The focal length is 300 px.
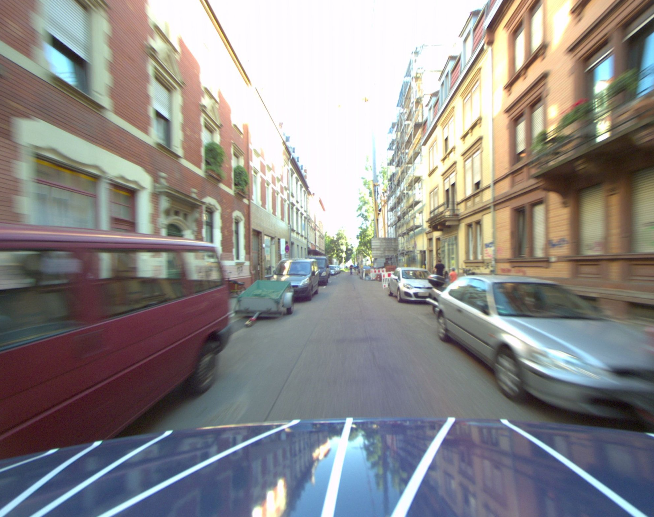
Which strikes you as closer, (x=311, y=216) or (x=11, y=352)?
(x=11, y=352)

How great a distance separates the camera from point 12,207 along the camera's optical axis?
5602 mm

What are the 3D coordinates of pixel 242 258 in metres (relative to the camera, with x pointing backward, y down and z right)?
(-16.66, 0.01, -4.46)

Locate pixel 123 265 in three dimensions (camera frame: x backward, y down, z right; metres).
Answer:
(-2.67, 0.06, -1.68)

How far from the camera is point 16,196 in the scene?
566 cm

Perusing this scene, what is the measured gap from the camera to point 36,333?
207cm

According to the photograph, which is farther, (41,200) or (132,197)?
(132,197)

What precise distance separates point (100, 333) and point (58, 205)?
527cm

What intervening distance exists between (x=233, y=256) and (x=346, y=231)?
60.9m

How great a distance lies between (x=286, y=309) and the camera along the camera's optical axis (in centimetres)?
961

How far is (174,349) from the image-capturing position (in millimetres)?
3116

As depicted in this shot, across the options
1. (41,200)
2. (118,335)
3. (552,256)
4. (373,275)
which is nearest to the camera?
(118,335)

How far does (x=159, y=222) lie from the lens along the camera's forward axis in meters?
9.51

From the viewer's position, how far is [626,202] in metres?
6.32

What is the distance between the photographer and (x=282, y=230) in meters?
26.1

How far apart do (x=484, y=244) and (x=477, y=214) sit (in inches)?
63.2

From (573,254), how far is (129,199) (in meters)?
12.3

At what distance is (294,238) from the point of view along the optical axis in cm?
3192

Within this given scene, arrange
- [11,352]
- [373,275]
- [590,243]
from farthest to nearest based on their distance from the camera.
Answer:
[373,275], [590,243], [11,352]

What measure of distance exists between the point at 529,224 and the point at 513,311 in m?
6.13

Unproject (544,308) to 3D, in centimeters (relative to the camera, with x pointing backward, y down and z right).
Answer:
(-472, 83, 363)

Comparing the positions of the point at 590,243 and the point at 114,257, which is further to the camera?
the point at 590,243

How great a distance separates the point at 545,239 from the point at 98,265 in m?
11.1
